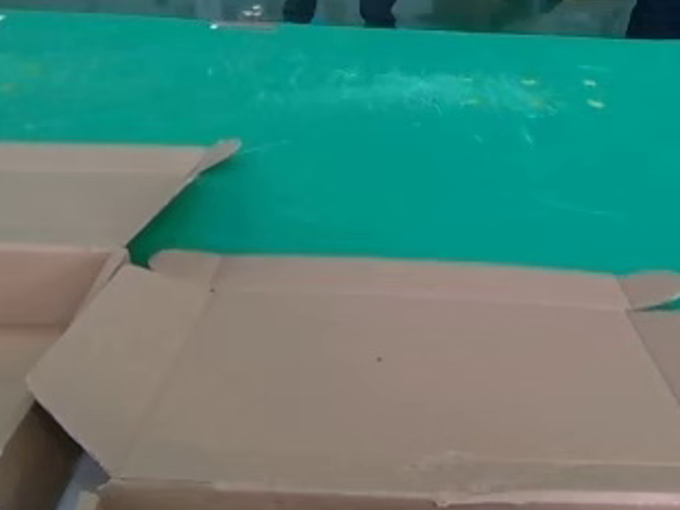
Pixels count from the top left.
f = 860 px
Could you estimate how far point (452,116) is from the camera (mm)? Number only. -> 725
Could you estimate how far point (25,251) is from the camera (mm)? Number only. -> 473
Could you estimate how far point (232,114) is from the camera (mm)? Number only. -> 737
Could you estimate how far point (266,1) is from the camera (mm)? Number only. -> 3661
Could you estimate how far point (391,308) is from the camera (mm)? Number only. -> 451
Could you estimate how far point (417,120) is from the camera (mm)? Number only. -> 721
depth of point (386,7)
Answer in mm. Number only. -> 3330
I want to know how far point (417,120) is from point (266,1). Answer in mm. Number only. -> 3116
